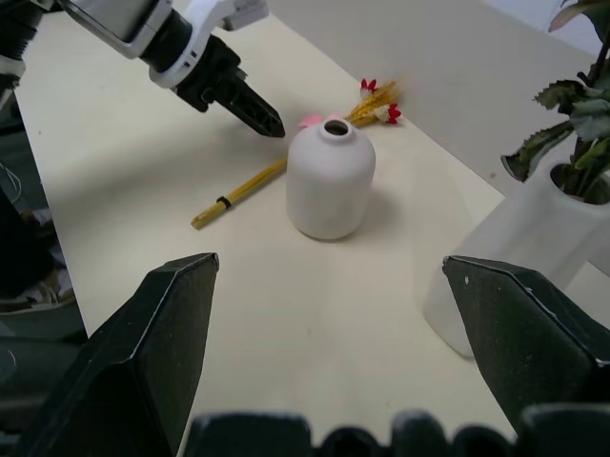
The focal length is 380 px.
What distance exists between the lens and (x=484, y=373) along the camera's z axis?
84 mm

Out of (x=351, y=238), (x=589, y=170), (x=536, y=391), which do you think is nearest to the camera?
(x=536, y=391)

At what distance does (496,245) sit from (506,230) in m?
0.012

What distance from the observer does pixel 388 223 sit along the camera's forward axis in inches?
13.86

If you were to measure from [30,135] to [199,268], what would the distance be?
422 mm

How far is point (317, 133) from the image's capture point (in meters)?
0.293

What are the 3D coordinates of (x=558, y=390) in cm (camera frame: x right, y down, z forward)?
(4.3, 2.7, 6.2)

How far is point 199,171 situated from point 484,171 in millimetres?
302

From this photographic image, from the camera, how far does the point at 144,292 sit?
0.069 metres

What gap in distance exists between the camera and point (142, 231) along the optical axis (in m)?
0.327

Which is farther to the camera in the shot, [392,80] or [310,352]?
[392,80]

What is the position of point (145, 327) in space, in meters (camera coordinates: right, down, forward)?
(-0.025, 0.016, 0.061)

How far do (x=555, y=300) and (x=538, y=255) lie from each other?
0.160 metres

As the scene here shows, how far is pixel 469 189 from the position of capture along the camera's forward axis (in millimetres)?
388

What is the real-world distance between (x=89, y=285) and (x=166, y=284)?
26.1cm

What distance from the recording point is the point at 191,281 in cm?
8.0

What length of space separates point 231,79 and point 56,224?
0.652 ft

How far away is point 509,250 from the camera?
215mm

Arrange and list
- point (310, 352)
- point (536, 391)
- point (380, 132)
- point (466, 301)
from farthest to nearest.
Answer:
point (380, 132) > point (310, 352) > point (466, 301) > point (536, 391)

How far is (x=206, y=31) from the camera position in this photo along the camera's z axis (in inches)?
12.39

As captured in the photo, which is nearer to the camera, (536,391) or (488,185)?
(536,391)

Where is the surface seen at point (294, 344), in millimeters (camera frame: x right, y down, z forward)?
(-4, 84, 272)

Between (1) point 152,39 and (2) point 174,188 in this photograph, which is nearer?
(1) point 152,39
